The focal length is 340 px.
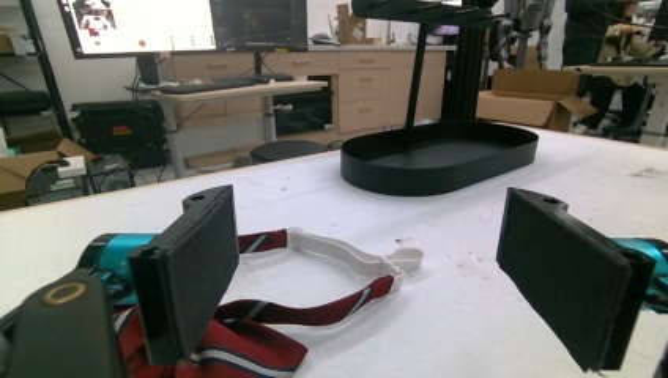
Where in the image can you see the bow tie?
[260,334]

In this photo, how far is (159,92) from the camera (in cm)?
140.5

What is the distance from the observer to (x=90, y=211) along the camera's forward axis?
0.314 m

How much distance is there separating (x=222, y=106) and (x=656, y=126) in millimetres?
2527

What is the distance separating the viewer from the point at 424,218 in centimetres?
29.9

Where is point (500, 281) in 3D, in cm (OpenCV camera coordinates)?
(10.6, 5.9, 21.5)

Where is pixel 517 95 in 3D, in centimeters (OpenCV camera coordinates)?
(120.2, -60.2, 220.1)

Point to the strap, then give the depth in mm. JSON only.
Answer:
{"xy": [347, 255], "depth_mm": 229}

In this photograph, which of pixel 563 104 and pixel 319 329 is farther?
pixel 563 104

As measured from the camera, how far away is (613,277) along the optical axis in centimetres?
6.3

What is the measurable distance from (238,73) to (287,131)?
29.30 inches

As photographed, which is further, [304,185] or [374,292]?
[304,185]

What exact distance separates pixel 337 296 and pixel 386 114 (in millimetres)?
3471

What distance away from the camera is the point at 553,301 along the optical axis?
0.262 feet

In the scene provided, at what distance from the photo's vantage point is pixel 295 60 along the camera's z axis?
281.4cm

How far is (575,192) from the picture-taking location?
1.175ft

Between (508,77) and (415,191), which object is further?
(508,77)

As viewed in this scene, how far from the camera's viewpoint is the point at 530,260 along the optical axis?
0.291ft

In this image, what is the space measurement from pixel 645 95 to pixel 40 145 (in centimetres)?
514.3
